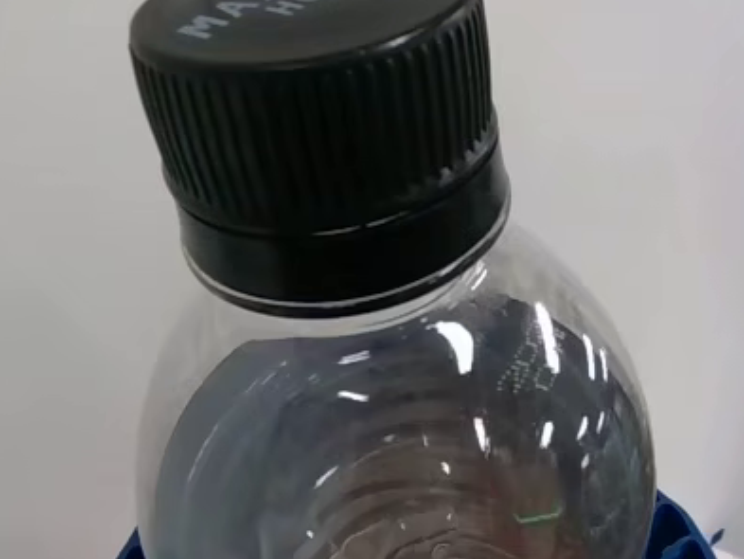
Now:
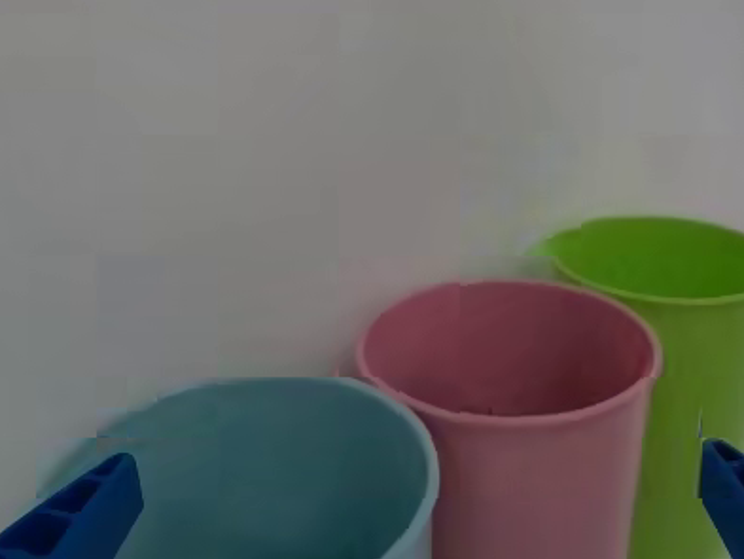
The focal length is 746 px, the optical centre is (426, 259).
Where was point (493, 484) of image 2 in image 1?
out of view
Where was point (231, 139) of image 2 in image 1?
out of view
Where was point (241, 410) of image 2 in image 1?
out of view
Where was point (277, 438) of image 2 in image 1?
out of view
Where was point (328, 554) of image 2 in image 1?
out of view
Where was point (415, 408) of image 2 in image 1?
out of view
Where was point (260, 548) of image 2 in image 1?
out of view
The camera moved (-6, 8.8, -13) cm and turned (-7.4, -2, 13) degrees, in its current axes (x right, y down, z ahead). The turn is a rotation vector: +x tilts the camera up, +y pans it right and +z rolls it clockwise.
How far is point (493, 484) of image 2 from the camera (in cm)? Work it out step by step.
In image 1: out of view, so can't triangulate
Estimated depth ≈ 35.4 cm
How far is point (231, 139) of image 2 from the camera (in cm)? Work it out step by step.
In image 1: out of view, so can't triangulate
Estimated depth ≈ 37.3 cm
